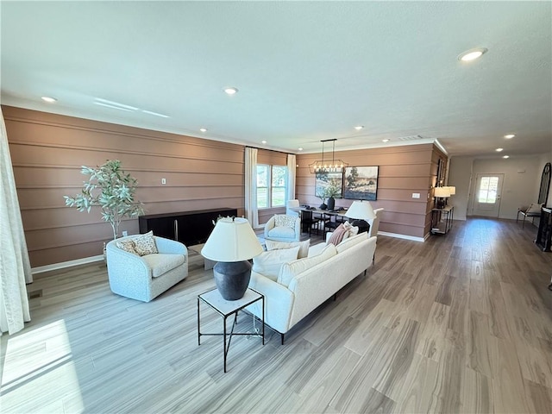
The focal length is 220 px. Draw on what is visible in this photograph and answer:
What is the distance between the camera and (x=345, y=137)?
5.57m

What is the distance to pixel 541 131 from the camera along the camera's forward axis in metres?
4.48

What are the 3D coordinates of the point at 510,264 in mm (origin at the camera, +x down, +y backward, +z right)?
(1119, -4285, 4570)

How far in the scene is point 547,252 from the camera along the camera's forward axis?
16.5 ft

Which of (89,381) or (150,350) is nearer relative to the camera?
(89,381)

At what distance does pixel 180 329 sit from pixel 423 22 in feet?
11.1

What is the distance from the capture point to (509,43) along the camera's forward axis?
1.72 m

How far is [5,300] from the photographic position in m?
2.19

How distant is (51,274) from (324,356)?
4.33 metres

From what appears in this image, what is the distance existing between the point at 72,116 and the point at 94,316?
3346 millimetres

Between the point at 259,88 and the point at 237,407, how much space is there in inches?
121

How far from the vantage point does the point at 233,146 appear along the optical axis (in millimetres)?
6270

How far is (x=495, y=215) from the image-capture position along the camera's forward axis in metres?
9.91

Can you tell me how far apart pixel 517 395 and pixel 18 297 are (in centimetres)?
456

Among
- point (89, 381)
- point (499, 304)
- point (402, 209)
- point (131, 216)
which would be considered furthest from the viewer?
point (402, 209)

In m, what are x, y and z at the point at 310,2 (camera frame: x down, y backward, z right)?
(-1.28, -1.37, 0.22)

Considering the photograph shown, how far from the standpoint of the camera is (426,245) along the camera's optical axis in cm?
553

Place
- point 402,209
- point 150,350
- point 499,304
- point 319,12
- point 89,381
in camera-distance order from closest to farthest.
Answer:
point 319,12
point 89,381
point 150,350
point 499,304
point 402,209

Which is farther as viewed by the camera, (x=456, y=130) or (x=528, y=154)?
(x=528, y=154)

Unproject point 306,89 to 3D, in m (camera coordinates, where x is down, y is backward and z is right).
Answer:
(-1.43, -2.66, 0.37)

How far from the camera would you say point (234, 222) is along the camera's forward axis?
6.63 ft

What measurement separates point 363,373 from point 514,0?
9.10 ft

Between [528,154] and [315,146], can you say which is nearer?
[315,146]
